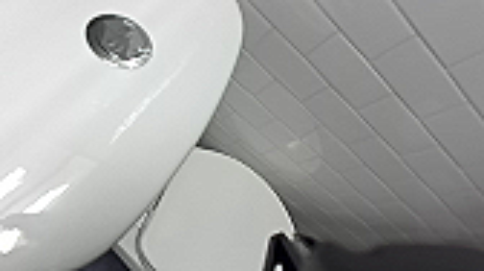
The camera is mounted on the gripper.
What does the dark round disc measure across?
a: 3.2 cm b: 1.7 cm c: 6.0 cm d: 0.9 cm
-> c
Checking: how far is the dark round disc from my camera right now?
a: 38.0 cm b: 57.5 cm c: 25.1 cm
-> c
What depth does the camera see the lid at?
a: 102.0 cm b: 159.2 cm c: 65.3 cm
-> c
